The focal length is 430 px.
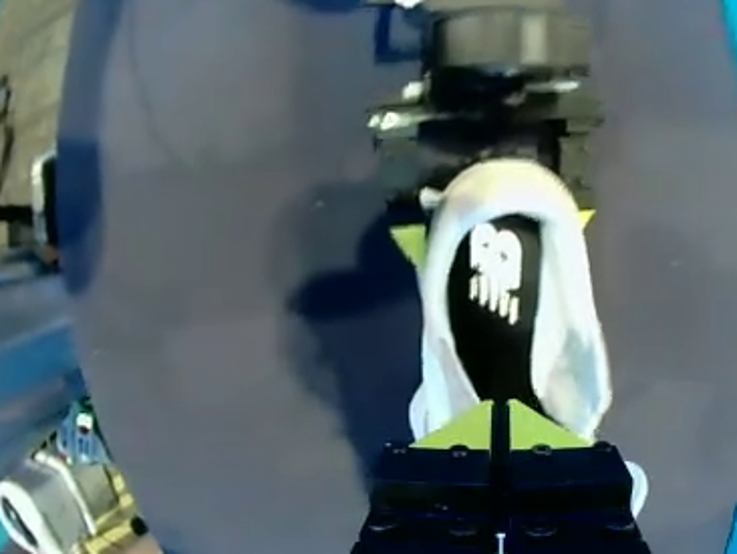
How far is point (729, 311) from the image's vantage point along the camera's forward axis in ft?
0.858

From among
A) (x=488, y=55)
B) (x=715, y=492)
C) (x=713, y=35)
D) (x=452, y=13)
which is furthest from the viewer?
(x=715, y=492)

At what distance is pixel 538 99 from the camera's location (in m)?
0.197

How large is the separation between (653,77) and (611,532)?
0.329 m

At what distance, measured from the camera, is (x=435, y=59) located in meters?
0.155

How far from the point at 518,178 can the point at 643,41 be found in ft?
0.698

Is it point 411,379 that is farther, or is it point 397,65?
point 411,379

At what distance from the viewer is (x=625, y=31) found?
0.246m

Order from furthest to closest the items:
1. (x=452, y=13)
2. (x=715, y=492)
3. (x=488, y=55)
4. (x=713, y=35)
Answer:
(x=715, y=492)
(x=713, y=35)
(x=452, y=13)
(x=488, y=55)

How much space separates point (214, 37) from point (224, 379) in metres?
0.266

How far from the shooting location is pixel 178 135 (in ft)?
0.992

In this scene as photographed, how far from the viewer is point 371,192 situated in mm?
288

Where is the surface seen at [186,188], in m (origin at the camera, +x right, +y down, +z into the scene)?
(-0.146, -0.063, 0.306)

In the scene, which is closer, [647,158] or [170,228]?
[647,158]

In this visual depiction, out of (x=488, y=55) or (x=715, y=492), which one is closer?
(x=488, y=55)

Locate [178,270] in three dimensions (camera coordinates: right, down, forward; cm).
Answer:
(-15.4, -0.2, 31.5)

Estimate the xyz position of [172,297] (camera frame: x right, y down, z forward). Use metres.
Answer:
(-0.162, 0.018, 0.319)

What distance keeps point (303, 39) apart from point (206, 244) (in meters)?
0.166

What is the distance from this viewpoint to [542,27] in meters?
0.127

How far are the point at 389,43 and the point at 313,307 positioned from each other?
0.195 metres

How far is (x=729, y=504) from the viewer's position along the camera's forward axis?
0.934 feet

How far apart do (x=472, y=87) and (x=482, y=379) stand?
174 millimetres

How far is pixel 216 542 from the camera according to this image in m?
0.355
